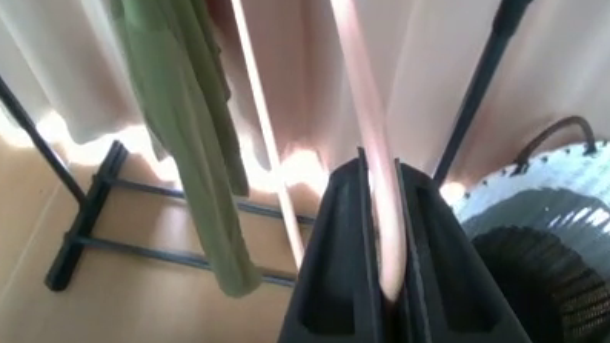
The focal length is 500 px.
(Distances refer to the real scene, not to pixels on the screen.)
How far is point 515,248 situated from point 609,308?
0.208m

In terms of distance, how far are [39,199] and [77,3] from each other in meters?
0.519

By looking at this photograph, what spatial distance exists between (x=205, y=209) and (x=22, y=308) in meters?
0.760

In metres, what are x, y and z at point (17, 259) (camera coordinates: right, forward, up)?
(-0.621, 1.121, -0.192)

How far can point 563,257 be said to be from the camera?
99.2 centimetres

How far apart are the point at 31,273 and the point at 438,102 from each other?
3.052 feet

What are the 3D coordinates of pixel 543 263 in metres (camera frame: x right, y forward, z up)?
(0.511, 1.025, -0.197)

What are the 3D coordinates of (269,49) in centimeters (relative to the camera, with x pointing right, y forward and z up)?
(-5.9, 89.1, 21.0)

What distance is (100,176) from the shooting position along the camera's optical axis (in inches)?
46.27

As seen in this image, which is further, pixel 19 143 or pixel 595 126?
pixel 19 143

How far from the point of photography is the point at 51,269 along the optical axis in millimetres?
1080

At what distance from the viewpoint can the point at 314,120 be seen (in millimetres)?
1113

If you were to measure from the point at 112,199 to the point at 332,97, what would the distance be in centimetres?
56.3

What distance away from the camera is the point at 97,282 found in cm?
109.7

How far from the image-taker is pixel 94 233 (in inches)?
44.68

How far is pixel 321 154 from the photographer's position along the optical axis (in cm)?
119.5

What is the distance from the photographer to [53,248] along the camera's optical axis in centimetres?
113.2

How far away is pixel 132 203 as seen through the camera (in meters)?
1.170

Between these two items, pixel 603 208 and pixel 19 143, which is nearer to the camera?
pixel 603 208
